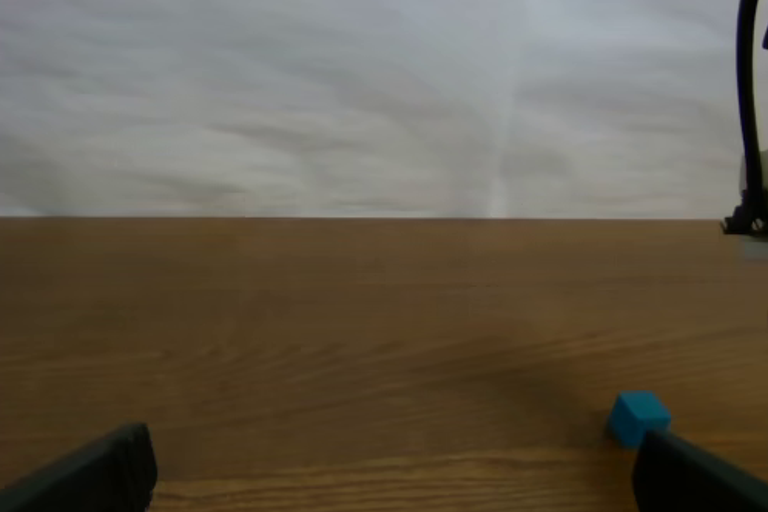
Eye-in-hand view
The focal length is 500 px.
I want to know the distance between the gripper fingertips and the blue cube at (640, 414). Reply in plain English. The distance from the fingertips to the blue cube at (640, 414) is 0.30 m.
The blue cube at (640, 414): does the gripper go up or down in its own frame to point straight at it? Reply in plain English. In the gripper frame, the vertical direction toward the blue cube at (640, 414) is down.
